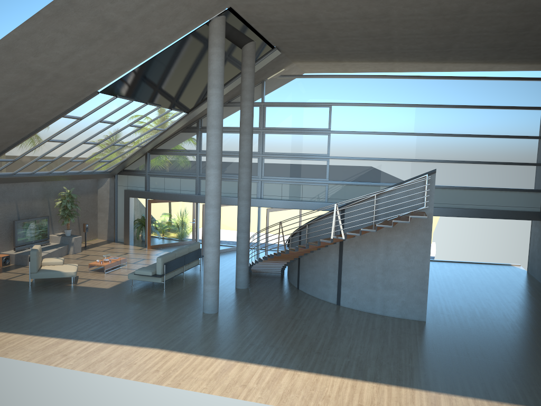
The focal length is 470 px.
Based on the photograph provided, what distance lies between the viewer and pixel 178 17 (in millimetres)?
9929

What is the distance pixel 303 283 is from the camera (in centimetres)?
1334

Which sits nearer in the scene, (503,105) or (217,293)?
(217,293)

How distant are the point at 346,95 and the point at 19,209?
471 inches

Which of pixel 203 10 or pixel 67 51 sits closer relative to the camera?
pixel 67 51

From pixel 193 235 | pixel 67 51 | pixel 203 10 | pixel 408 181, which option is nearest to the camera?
pixel 67 51

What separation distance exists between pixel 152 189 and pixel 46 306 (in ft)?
26.8

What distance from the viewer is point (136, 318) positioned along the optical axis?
10.7 meters

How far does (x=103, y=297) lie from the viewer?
12225 mm

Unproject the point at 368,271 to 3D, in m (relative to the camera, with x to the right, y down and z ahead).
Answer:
(2.44, 1.71, 11.64)

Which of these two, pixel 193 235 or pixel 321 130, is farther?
pixel 193 235

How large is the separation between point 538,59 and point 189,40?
10901mm

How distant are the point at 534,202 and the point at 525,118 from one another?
112 inches

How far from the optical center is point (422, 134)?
16.1 metres

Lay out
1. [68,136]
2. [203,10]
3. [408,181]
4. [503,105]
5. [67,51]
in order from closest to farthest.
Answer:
[67,51] → [203,10] → [408,181] → [68,136] → [503,105]

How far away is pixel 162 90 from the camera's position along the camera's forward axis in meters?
13.3

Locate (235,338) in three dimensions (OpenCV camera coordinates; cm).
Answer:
(-73, 282, 978)

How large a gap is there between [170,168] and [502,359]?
1334 centimetres

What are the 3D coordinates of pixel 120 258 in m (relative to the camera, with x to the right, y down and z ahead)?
(-4.93, 1.82, 15.41)

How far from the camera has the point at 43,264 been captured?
1357cm

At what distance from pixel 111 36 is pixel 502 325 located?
10847 mm

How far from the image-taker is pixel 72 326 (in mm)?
10086

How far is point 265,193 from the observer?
1721 cm
